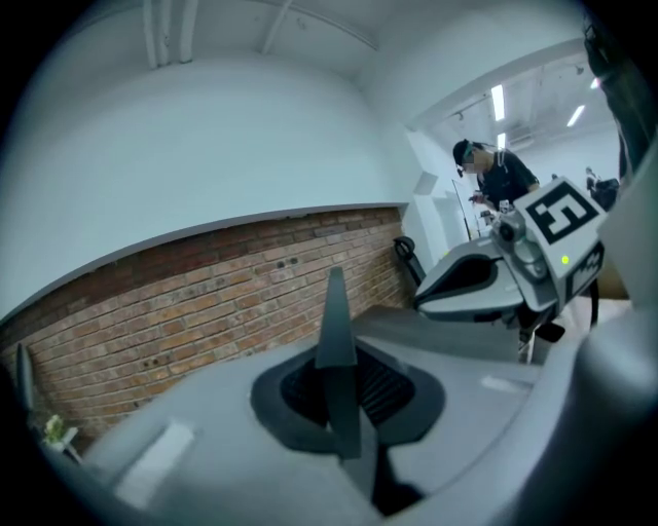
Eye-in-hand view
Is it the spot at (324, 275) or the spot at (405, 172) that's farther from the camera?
the spot at (405, 172)
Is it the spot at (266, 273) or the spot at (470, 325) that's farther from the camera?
the spot at (266, 273)
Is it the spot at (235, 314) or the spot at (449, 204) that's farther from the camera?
the spot at (449, 204)
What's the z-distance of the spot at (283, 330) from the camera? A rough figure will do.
around 27 inches
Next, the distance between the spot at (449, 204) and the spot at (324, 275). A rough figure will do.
around 85 inches
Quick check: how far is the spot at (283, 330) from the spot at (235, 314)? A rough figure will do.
around 9 inches
